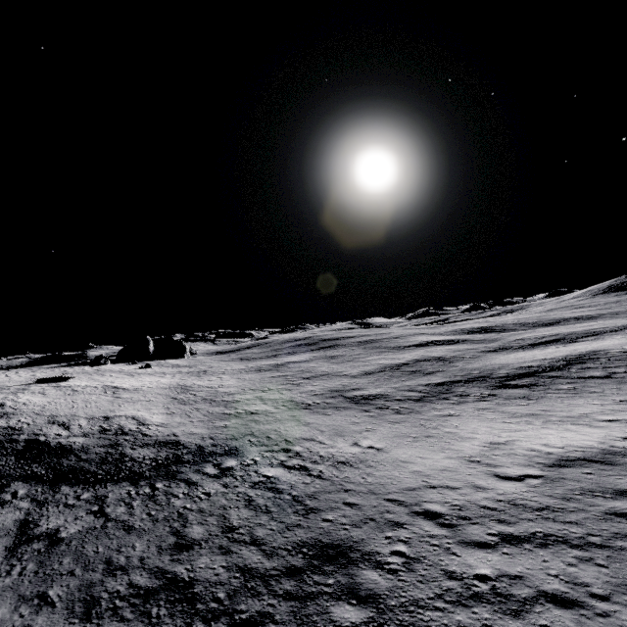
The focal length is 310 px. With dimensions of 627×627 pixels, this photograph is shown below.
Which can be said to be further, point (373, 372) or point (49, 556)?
point (373, 372)

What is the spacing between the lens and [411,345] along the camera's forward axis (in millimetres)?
68812

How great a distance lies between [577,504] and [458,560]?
5752 millimetres

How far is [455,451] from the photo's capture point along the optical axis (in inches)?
715

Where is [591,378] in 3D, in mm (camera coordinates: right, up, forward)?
(23477, -5507, 26500)

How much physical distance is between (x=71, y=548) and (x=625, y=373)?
3881 centimetres

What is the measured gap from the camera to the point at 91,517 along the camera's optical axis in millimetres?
16172

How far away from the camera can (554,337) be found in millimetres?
50000

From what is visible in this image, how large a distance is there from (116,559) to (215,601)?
5.63 m

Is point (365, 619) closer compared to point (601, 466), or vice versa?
point (365, 619)

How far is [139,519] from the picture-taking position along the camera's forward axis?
15570 millimetres

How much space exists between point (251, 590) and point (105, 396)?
3657 centimetres

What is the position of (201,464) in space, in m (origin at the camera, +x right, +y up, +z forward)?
(-7.41, -10.00, 20.72)

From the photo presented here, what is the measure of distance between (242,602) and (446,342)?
63173mm

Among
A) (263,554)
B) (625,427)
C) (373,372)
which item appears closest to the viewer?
(263,554)

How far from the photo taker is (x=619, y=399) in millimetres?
21828

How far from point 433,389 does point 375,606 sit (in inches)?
1016

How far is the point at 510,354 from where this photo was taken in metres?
45.1

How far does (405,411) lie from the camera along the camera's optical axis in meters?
26.8

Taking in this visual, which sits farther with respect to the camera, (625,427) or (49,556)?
(625,427)

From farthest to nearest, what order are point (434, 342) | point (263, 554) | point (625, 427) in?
point (434, 342) → point (625, 427) → point (263, 554)

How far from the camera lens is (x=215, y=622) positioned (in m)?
9.62

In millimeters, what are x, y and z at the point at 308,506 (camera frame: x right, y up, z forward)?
(-255, -9110, 14836)
